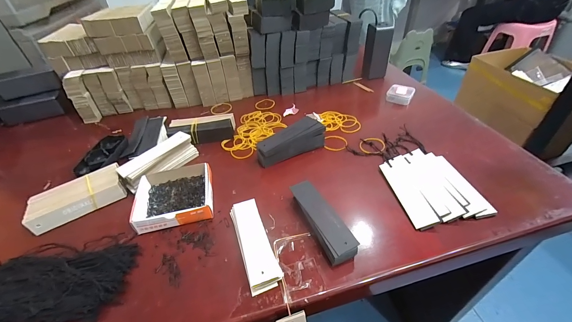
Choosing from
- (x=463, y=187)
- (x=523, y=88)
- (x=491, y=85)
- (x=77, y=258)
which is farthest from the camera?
(x=491, y=85)

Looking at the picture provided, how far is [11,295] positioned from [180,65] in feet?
1.580

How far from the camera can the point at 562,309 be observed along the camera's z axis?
917 mm

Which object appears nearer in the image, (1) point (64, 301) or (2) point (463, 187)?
(1) point (64, 301)

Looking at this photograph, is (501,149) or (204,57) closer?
(501,149)

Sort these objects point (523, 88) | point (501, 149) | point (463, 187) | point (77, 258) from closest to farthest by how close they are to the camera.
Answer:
point (77, 258) → point (463, 187) → point (501, 149) → point (523, 88)

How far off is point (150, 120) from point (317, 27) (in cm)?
43.3

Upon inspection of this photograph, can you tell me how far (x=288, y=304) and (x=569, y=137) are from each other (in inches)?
72.94

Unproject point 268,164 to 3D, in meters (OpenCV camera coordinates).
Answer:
(-0.031, 0.006, 0.474)

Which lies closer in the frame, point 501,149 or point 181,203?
point 181,203

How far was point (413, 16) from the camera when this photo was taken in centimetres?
207.6

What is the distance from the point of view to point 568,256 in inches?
40.45

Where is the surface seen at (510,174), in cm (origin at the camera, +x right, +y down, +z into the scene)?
(35.2, 2.1, 41.4)

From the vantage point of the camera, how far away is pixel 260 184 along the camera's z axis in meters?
0.448

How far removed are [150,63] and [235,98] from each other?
205mm

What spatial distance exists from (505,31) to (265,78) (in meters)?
2.241

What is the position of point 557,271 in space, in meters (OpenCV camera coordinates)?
(1.037, 0.421, 1.006)

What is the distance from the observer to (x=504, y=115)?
4.317 feet

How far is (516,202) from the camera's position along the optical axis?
1.240 feet

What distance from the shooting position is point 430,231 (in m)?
0.359

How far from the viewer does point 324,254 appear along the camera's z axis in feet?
1.129

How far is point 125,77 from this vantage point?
2.000 feet

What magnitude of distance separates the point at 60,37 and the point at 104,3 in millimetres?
1275
